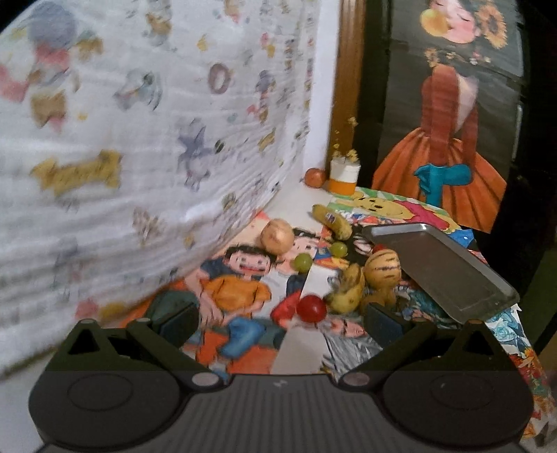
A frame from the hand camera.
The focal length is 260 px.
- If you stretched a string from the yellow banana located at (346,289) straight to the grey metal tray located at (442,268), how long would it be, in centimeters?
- 24.1 centimeters
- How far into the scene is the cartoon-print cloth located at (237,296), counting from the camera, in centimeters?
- 28.6 centimeters
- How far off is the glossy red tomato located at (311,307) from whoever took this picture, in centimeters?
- 25.5 centimeters
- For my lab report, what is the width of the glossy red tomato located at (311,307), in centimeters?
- 3.0 centimeters
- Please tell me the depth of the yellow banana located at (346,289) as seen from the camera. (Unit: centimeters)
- 27.3 centimeters
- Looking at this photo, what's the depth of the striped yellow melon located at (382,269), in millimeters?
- 305 millimeters
